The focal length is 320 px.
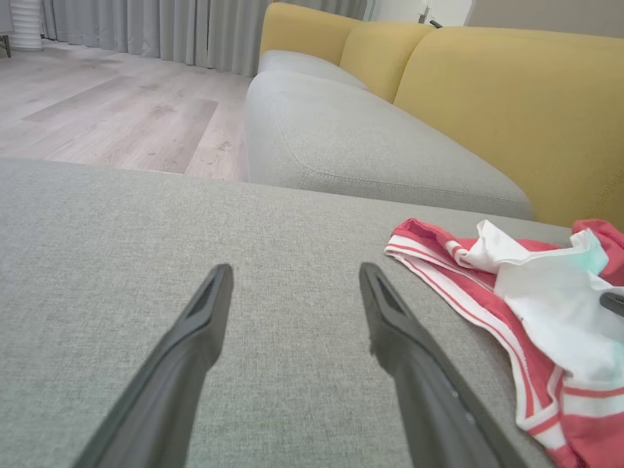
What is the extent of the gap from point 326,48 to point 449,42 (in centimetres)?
150.7

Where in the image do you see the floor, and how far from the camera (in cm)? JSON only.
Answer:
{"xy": [73, 111], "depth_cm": 142.0}

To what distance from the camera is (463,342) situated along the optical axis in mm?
203

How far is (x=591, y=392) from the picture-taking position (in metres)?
0.17

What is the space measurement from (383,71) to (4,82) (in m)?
1.99

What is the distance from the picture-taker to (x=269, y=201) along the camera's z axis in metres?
0.32

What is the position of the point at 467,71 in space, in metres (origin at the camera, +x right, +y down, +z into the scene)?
(0.502, -0.528, 1.065)

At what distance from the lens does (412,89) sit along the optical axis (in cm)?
139.8

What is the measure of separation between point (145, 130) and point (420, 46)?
49.52 inches

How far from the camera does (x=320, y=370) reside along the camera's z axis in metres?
0.16

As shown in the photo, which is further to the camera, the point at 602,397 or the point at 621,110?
the point at 621,110

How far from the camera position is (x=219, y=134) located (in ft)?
5.21

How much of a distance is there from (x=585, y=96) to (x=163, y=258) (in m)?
0.87

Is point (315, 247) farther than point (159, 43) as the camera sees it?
No

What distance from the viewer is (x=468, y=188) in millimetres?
639

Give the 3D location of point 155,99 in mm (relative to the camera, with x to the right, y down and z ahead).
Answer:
(-927, -794, 1841)

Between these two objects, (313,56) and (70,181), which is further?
(313,56)

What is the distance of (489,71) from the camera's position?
963mm
